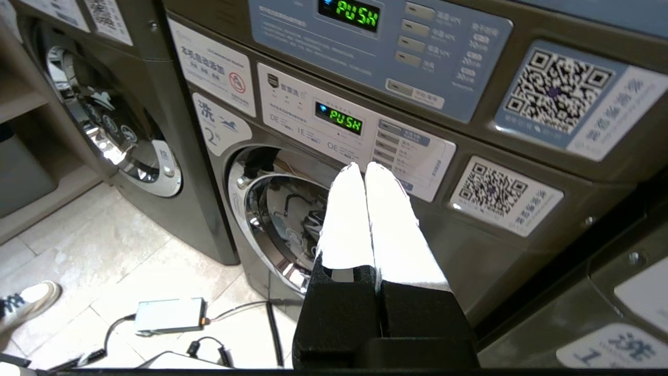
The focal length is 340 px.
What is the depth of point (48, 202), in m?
1.392
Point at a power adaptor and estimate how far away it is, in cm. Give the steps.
Pixel: (169, 315)
Opposite edges: (134, 320), (205, 313)
Size in pixels = sqrt((205 - 134)^2 + (320 - 313)^2) = 71 px
Real size: about 22.9 cm
Depth = focal length * real size / size in pixels = 340 * 22.9 / 71 = 109.7 cm
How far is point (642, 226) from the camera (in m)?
0.341
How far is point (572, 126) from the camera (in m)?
0.299
